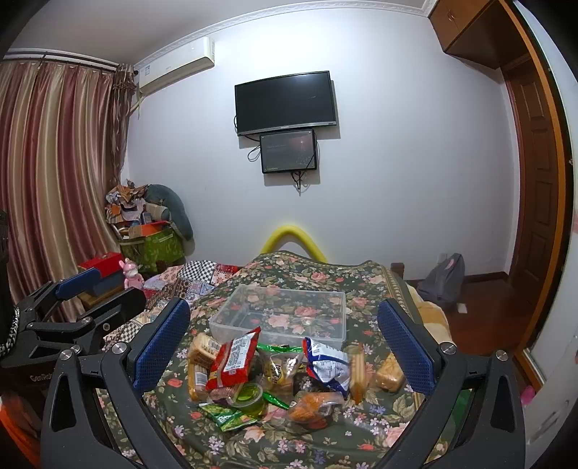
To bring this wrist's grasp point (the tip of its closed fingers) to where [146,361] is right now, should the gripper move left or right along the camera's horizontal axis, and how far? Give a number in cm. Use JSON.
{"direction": "left", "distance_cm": 5.4}

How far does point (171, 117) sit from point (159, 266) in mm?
1351

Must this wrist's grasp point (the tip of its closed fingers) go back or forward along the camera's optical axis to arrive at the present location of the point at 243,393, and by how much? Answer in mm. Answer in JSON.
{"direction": "forward", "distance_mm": 142}

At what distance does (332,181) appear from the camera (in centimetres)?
152.3

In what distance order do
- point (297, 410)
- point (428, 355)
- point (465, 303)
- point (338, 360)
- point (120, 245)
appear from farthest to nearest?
point (120, 245), point (465, 303), point (338, 360), point (297, 410), point (428, 355)

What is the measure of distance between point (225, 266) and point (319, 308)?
0.780 m

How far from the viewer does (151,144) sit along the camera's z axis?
1.747 m

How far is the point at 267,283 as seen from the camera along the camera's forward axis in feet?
2.266

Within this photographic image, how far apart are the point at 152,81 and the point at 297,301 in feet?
7.540

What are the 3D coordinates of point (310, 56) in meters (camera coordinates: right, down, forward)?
(0.211, -1.392, 1.261)

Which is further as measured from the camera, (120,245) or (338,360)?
(120,245)

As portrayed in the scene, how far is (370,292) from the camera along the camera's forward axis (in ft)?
2.070

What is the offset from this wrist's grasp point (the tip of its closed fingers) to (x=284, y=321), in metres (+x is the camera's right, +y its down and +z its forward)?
(0.004, 0.156, 0.369)

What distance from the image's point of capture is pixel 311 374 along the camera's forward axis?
279 mm

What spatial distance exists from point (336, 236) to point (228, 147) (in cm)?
107.9

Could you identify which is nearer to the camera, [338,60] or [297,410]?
[297,410]

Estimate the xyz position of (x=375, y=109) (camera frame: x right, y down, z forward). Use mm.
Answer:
(663, -932, 1294)

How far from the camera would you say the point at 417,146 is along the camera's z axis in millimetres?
1300

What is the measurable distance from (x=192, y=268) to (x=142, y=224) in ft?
2.618

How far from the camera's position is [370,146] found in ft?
4.552

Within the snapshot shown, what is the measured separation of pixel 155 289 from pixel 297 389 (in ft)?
3.324

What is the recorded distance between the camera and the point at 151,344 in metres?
0.072

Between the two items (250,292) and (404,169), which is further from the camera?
(404,169)

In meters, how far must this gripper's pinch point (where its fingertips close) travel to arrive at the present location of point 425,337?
0.081

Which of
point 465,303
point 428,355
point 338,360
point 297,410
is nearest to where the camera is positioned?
point 428,355

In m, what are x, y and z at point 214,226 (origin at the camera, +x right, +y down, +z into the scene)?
(-0.574, -0.116, 1.820)

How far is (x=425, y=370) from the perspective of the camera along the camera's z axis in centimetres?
6.1
